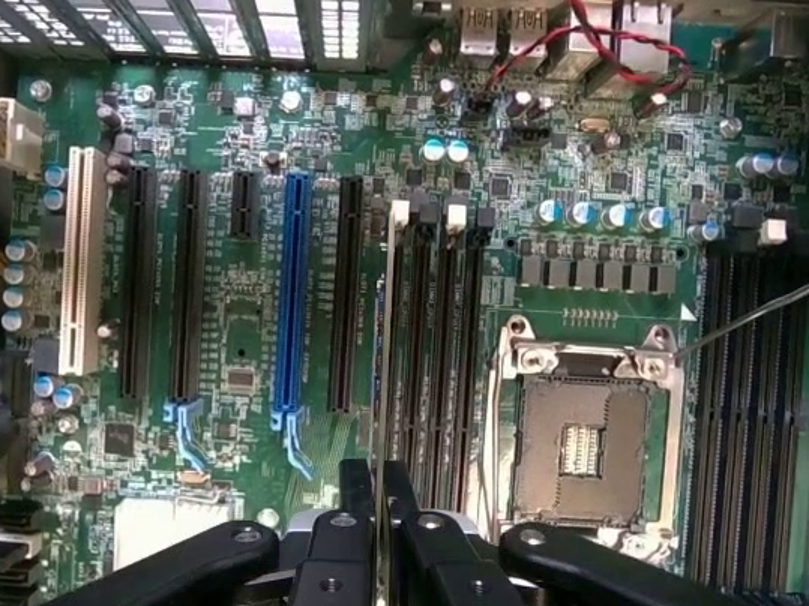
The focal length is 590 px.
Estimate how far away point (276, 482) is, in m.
0.24
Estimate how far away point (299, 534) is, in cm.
11.4
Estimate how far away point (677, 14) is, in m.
0.21
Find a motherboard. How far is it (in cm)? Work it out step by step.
Pixel: (276, 275)
Edge pixels: (3, 325), (705, 298)
Size in pixels = sqrt((705 - 3)^2 + (325 - 298)^2) = 703 px
Real size: about 27.4 cm
Depth = focal length * real size / size in pixels = 590 * 27.4 / 703 = 23.0 cm
